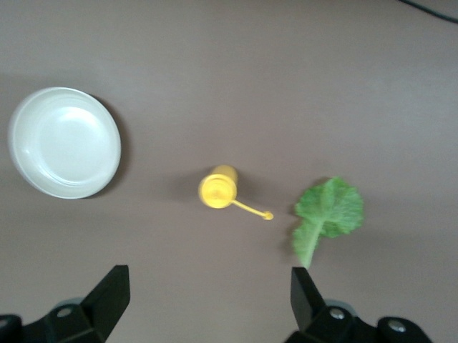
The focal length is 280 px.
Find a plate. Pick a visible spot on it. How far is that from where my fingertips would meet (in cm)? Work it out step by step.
Where the fingertips would meet: pixel (212, 273), depth: about 16.4 cm
Plate: pixel (64, 141), depth: about 51.0 cm
Ahead = object depth - fingertip depth = 51.0 - 16.4 = 34.6 cm
Right of the fingertips: about -29.7 cm
Down from the fingertips: about -11.8 cm
Distance = sqrt(ahead^2 + right^2 + down^2) = sqrt(34.6^2 + (-29.7)^2 + (-11.8)^2) = 47.1 cm
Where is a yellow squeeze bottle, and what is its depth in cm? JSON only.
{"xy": [218, 187], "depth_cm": 36.1}
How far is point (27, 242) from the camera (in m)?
0.55
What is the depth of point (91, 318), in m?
0.11
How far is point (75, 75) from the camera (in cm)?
49.6
